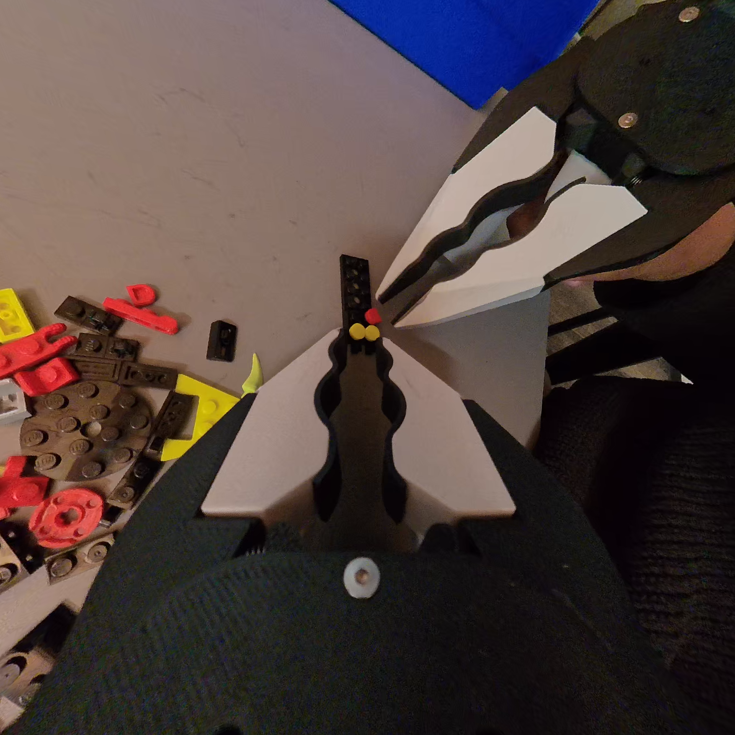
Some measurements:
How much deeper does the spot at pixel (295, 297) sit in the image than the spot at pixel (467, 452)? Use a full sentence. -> Measured from the camera, the spot at pixel (295, 297) sits behind the spot at pixel (467, 452) by 7.2 centimeters.
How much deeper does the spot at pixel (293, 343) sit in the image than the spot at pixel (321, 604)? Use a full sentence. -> Measured from the camera, the spot at pixel (293, 343) sits behind the spot at pixel (321, 604) by 9.6 centimeters.
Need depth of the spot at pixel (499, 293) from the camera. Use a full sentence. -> The camera sees the spot at pixel (499, 293) at a depth of 12.8 centimeters.
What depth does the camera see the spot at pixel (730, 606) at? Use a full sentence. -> The scene depth at the spot at pixel (730, 606) is 12.5 centimeters.
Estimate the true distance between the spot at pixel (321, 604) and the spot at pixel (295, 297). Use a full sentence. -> In the real scene, the spot at pixel (321, 604) and the spot at pixel (295, 297) are separated by 12.7 centimeters, point to point.
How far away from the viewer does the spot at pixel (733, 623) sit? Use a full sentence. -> Along the camera's viewing axis, the spot at pixel (733, 623) is 12.3 centimeters out.
